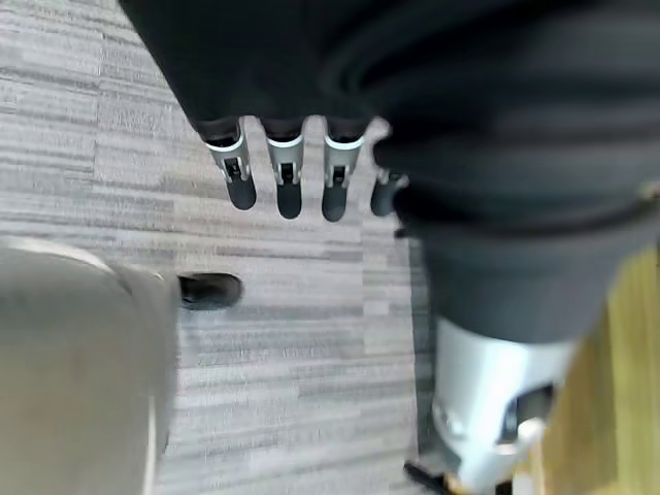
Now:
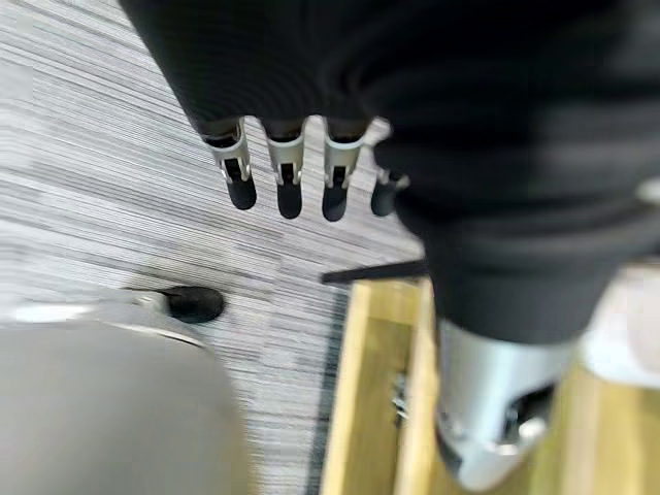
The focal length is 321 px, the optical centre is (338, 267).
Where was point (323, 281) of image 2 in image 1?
[397, 238]
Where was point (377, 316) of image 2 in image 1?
hidden
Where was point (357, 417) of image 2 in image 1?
hidden
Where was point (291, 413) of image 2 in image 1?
[397, 350]
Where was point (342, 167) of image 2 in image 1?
on the gripper
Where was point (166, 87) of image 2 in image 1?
hidden
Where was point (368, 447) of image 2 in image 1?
hidden
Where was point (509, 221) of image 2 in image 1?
on the gripper
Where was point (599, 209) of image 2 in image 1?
on the gripper
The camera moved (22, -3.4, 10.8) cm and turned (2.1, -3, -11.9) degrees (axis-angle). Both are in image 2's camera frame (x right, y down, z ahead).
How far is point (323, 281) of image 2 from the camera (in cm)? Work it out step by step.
Match in image 1: (397, 238)
Lens distortion: small
With the camera's turn undone = (397, 238) rotated by (-2.1, 3, 11.9) degrees = (418, 264)
Disparity in x = 418 − 323 = 95 px
Pixels from centre = 418 − 338 = 80 px
Depth = (focal length × move right − pixels from centre × move ahead) ÷ disparity = (321 × 22 − 80 × 10.8) ÷ 95 = (7062 − 864) ÷ 95 = 6198 ÷ 95 = 65.2 cm
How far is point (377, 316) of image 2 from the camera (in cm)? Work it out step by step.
Match in image 1: hidden, so can't triangulate
Depth ≈ 58.7 cm
